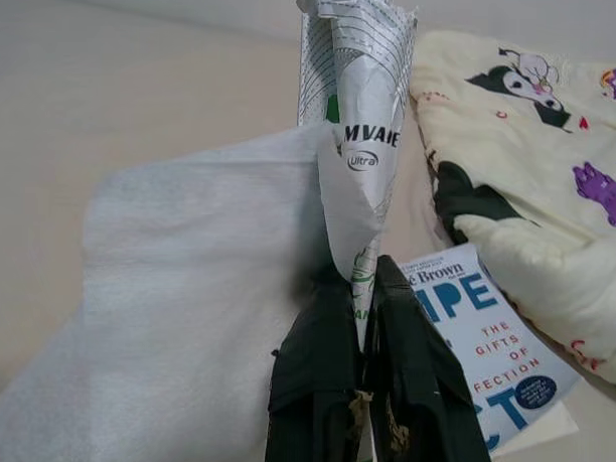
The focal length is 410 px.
- How far from the surface at (389, 323) is the white tissue sheet at (192, 290)? Reply in plain English.
- The straight-line distance between the white tissue sheet at (192, 290) and the surface at (389, 323) is 0.038 meters.
- How long would a straight line from the surface at (493, 195) to the crumpled white wrapper at (362, 120) be? Reply in plain English.
- Measured point to point, the surface at (493, 195) and the crumpled white wrapper at (362, 120) are 0.483 meters apart.
- Estimate depth: the white tissue sheet at (192, 290). Reply in plain English.
- The range from the camera to the white tissue sheet at (192, 290) is 0.080 meters.
- How much distance separates the camera from the surface at (389, 323)? Reply in plain English.
- The surface at (389, 323) lies at roughly 0.072 meters from the camera.
- Between the surface at (330, 107) and the surface at (499, 115), which is further from where the shot was taken? Reply in plain English.
- When the surface at (499, 115) and the surface at (330, 107) are compared by camera distance, the farther is the surface at (499, 115).
- The crumpled white wrapper at (362, 120) closer than 0.1 meters to the lens? (yes/no)
- yes
- how far the surface at (370, 71) from the surface at (543, 132)
Reply in plain English.
- The segment joining the surface at (370, 71) and the surface at (543, 132) has a length of 0.670 meters.
- Is the surface at (370, 71) or the surface at (493, 195) the nearer one? Reply in plain English.
- Between the surface at (493, 195) and the surface at (370, 71), the nearer to the camera turns out to be the surface at (370, 71).
